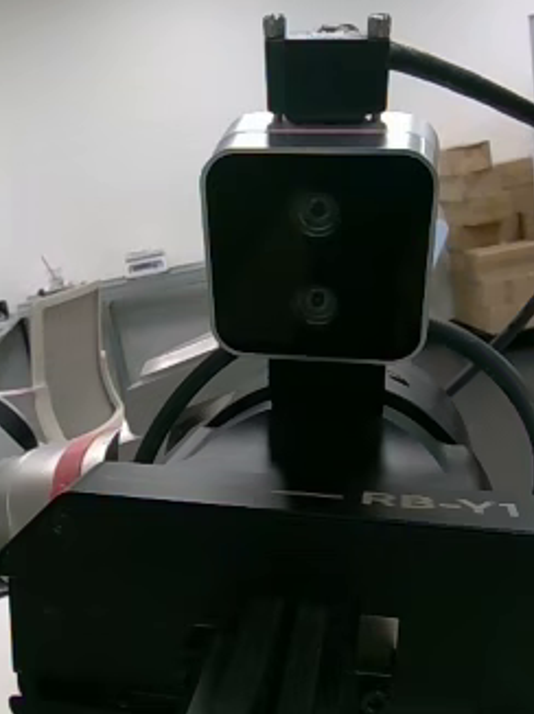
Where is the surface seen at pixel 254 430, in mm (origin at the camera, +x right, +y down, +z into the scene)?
(-3, 17, 202)

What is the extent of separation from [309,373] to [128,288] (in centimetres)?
454.5

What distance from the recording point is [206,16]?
15.239ft

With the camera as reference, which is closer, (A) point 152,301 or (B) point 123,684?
(B) point 123,684

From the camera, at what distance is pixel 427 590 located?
5.99 inches

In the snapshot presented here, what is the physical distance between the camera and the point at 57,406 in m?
2.991

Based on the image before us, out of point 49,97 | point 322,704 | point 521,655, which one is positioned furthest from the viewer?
point 49,97

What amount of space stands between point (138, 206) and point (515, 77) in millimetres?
2123

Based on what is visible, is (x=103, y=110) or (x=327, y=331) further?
(x=103, y=110)

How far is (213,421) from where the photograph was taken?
0.228 m

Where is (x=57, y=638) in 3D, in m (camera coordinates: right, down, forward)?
(-0.042, 0.056, 0.165)

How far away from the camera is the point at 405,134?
0.156 m

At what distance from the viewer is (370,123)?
16.2cm

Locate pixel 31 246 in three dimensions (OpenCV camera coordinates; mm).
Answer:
(-1254, -582, 4617)

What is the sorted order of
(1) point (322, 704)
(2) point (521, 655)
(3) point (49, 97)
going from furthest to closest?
(3) point (49, 97)
(2) point (521, 655)
(1) point (322, 704)

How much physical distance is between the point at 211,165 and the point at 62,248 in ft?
15.228

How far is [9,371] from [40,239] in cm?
76.7

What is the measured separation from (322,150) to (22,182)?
4.702m

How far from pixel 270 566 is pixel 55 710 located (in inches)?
2.13

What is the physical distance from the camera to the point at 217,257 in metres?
0.165

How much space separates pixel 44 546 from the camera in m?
0.162

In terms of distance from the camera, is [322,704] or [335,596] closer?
[322,704]

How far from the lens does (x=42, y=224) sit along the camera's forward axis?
461.4cm
